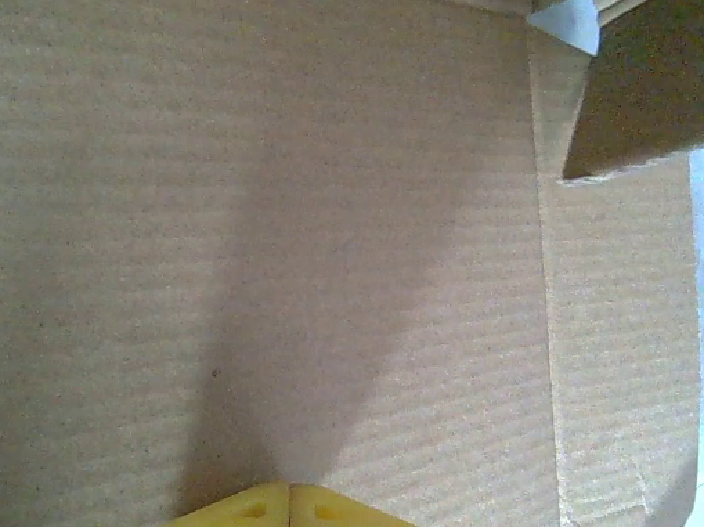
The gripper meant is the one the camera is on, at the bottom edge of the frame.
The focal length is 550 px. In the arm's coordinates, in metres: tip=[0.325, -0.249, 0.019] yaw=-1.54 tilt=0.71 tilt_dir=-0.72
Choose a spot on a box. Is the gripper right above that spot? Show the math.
Box: pixel (201, 239)
Going straight down, the gripper lands at: (277, 504)
Error right in the picture ≈ -0.016 m
Error up in the picture ≈ 0.047 m
Picture right, in the arm's axes = (cos(yaw), sin(yaw)) = (cos(-1.54), sin(-1.54)) = (0.031, -1.000)
Picture up, in the arm's axes = (-sin(yaw), cos(yaw)) = (1.000, 0.031)
Move = error right × picture right + error up × picture up = -0.016 × (0.031, -1.000) + 0.047 × (1.000, 0.031) = (0.047, 0.017) m
New position = tip + move = (0.325, -0.249) + (0.047, 0.017) = (0.372, -0.232) m
Length of the move = √(0.047² + 0.017²) = 0.050 m
Lined up (within 0.02 m)? 0.050 ≥ 0.02, so no
